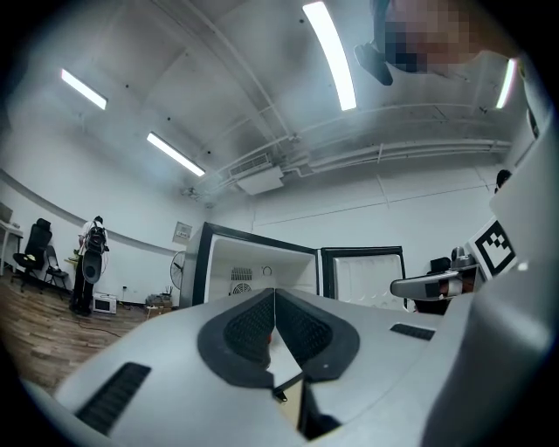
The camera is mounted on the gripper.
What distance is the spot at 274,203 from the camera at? It's about 9.6 feet away.
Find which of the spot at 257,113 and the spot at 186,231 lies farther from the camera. The spot at 186,231, by depth.
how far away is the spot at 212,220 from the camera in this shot I'd say 12.6 feet.
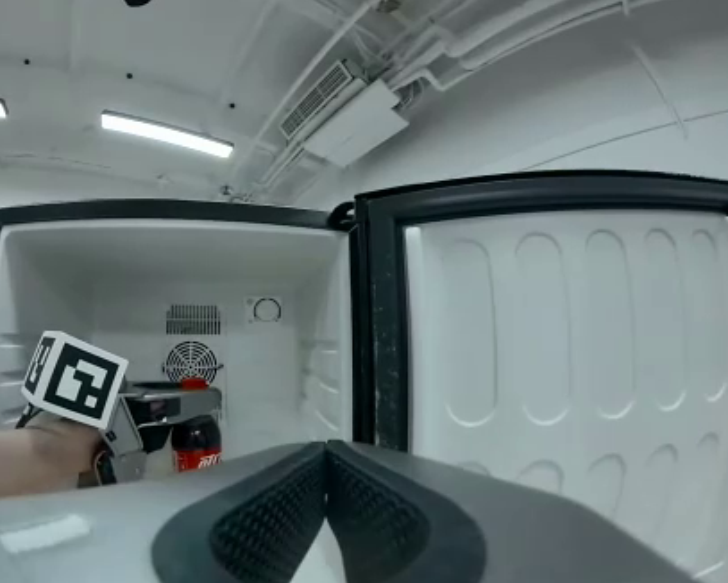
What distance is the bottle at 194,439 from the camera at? It's about 0.8 feet away.
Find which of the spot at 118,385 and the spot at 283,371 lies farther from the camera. The spot at 283,371, by depth.
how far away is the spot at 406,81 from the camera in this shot I'd say 5.6 feet.
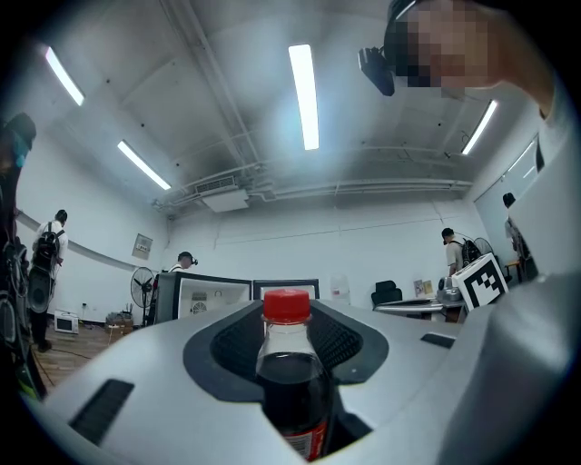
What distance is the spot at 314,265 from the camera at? It's about 7.9 feet away.
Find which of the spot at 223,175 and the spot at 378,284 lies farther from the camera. The spot at 223,175, by depth.
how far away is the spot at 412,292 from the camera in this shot I'd say 6.1 feet.
